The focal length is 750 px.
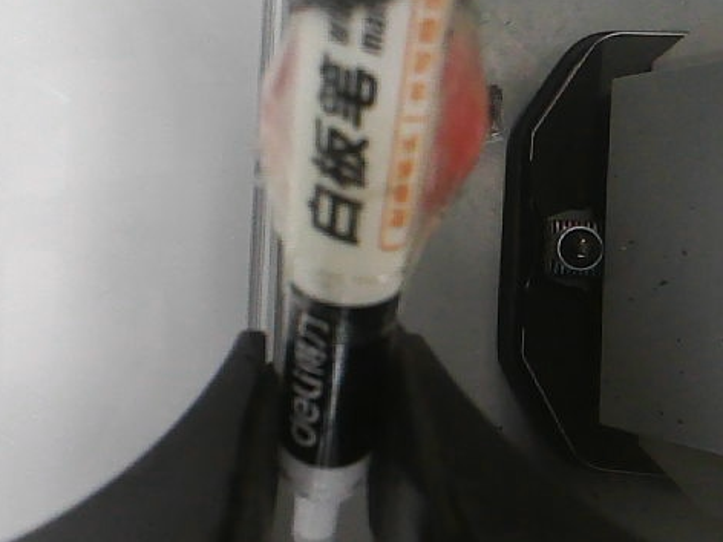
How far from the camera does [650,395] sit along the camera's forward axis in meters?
0.683

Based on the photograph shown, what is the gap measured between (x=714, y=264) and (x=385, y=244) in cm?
58.9

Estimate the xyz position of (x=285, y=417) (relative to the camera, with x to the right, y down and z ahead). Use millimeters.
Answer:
(-10, 19, 98)

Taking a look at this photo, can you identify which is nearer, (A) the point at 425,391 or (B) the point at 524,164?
(A) the point at 425,391

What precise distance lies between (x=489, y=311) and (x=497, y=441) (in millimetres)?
867

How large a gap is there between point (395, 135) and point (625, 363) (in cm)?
70.4

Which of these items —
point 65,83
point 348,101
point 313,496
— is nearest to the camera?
point 348,101

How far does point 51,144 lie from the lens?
26.4cm

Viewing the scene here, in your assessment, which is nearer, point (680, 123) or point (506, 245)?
point (680, 123)

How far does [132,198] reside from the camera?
0.962ft

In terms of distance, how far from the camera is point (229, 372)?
98 mm

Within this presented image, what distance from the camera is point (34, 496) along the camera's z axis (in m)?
0.273

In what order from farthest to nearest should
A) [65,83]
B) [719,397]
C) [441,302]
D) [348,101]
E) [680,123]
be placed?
[441,302] → [680,123] → [719,397] → [65,83] → [348,101]

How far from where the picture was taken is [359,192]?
0.261ft

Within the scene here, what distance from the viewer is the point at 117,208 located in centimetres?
28.8

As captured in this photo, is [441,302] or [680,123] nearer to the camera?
[680,123]

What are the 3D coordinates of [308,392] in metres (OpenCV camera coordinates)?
(-0.007, 0.015, 0.095)

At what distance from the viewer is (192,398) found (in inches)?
12.86

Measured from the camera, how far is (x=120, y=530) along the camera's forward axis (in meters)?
0.062

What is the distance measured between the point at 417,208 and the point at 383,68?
0.020 meters

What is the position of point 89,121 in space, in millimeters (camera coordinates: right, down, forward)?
(-101, -56, 276)

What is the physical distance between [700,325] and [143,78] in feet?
1.622

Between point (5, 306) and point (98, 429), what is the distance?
0.062 m
